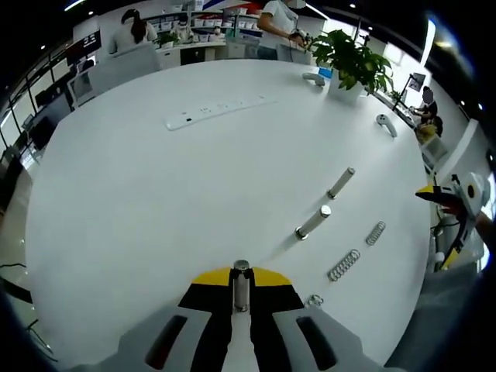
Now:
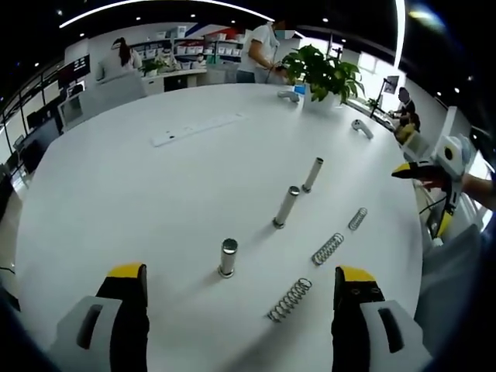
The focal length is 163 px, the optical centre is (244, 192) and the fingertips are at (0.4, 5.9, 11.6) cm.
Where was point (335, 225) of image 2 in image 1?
[353, 239]
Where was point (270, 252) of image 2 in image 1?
[289, 265]
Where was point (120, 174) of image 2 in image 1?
[133, 163]
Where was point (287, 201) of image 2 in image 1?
[316, 219]
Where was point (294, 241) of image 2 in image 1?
[313, 254]
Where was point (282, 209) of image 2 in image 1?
[309, 224]
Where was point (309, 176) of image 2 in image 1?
[336, 183]
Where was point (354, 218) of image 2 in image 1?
[372, 233]
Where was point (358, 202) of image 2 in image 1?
[377, 214]
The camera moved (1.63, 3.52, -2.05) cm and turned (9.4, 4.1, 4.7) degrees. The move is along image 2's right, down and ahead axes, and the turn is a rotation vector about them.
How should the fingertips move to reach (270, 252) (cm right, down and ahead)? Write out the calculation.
Same point in image 1: (289, 265)
Lens distortion: too large to triangulate
Estimated depth ≈ 16.8 cm
Right of the camera ≈ 2.8 cm
Down from the camera ≈ 6.5 cm
Offset = (right, down, depth) - fingertips = (2.8, 6.5, 16.8) - (0.4, 5.9, 11.6) = (2.4, 0.6, 5.2) cm
Between the fingers? no
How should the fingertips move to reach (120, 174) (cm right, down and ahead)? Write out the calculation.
Same point in image 1: (133, 163)
Lens distortion: large, but it has little effect on this depth
Without the rotation = (133, 163) rotated by (-9.4, -4.1, -4.7) degrees = (115, 199)
Disparity in y = 199 - 174 = 25 px
Pixels from centre = 199 - 192 = 7 px
Depth = (focal length × move down - pixels from centre × move ahead) / disparity = (163 × 3.52 - 7 × (-2.05)) / 25 = (573.76 - (-14.35)) / 25 = 588.11 / 25 = 23.5 cm
Right of the camera ≈ -22.6 cm
Down from the camera ≈ -3.2 cm
Offset = (right, down, depth) - fingertips = (-22.6, -3.2, 23.5) - (0.4, 5.9, 11.6) = (-23.0, -9.1, 11.9) cm
Between the fingers? no
